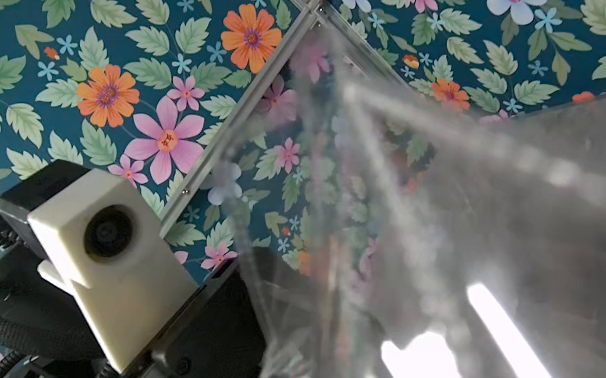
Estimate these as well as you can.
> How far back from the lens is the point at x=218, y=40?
31.5 in
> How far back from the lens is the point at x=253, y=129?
31.6 in
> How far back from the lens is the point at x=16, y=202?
5.4 in
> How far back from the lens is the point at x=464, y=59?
27.8 in
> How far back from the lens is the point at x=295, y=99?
32.8 in
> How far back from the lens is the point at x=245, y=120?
31.5 in
